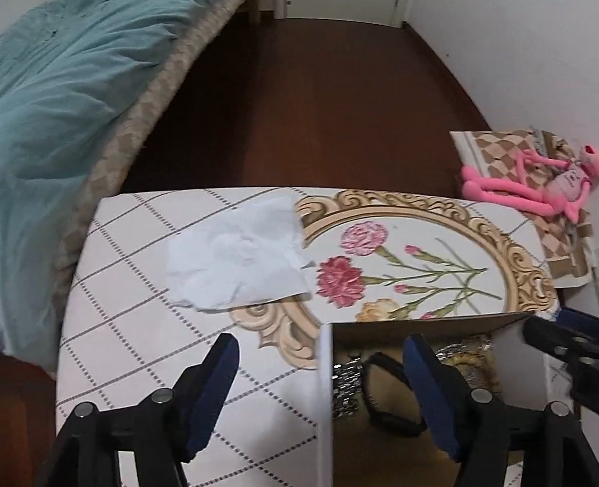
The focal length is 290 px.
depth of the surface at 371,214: 28.8 centimeters.
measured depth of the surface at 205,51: 135.5 centimeters.
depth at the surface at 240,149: 94.4 centimeters.
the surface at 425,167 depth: 94.2 centimeters.
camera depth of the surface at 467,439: 5.6 centimeters.
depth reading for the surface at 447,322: 17.7 centimeters.
